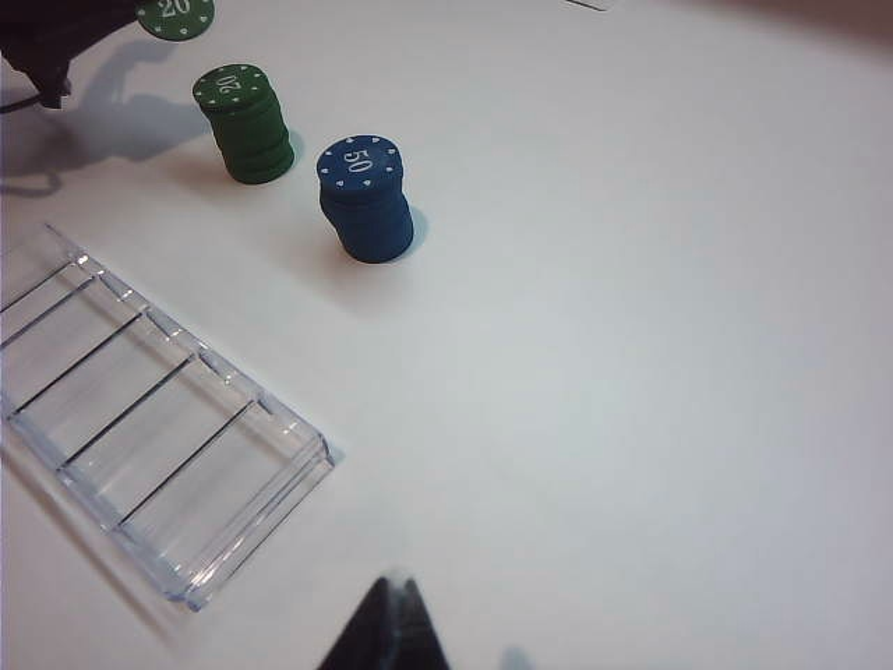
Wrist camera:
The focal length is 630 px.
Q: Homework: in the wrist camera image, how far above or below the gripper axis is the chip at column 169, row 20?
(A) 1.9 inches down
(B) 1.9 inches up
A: B
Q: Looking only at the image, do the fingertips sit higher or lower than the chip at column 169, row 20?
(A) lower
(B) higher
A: A
